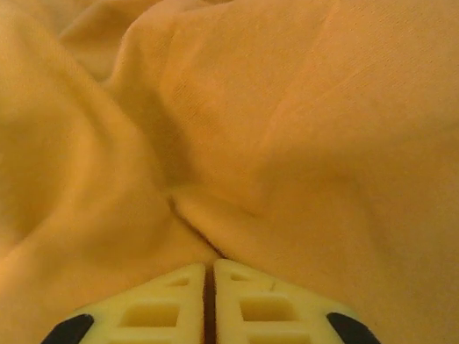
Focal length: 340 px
How far should you strafe to line up with the cloth at (x=150, y=106)? -> left by 0.019 metres
The cloth at (x=150, y=106) relative to the end effector axis, up/down, as seen from the wrist camera? -> up by 0.038 metres
